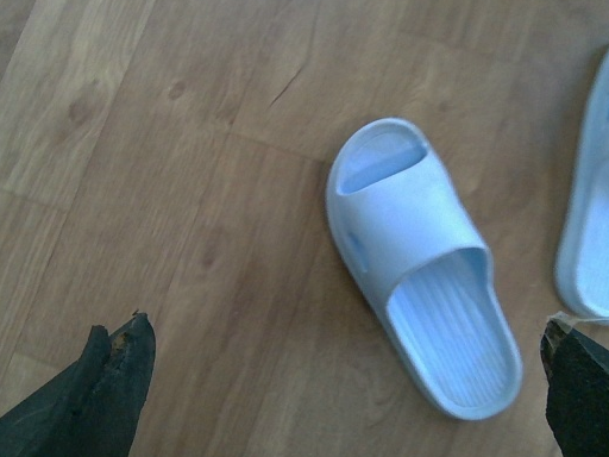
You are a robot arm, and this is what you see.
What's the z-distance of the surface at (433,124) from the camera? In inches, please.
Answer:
approx. 15.8 inches
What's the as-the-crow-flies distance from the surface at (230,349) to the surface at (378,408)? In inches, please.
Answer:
approx. 5.1 inches
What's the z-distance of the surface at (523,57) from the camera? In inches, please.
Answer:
approx. 16.0 inches
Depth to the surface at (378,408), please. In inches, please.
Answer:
approx. 15.1 inches
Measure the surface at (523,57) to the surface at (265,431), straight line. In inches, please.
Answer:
approx. 15.0 inches
